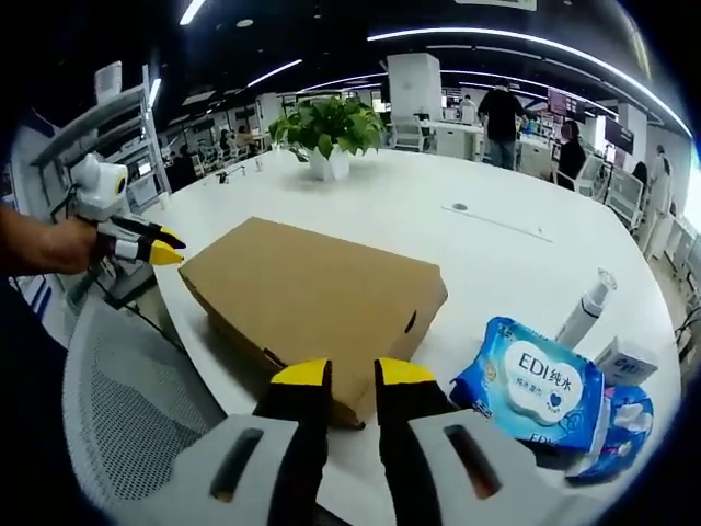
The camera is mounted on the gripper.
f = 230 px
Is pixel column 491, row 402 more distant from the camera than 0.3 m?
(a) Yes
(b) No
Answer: b
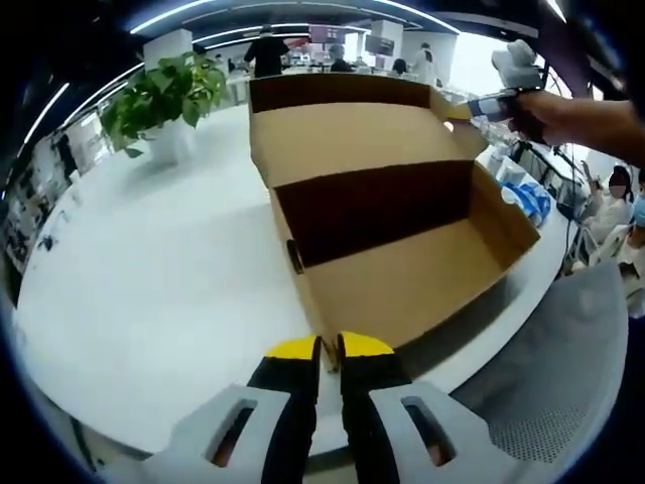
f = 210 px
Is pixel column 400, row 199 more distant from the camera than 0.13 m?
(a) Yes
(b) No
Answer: a
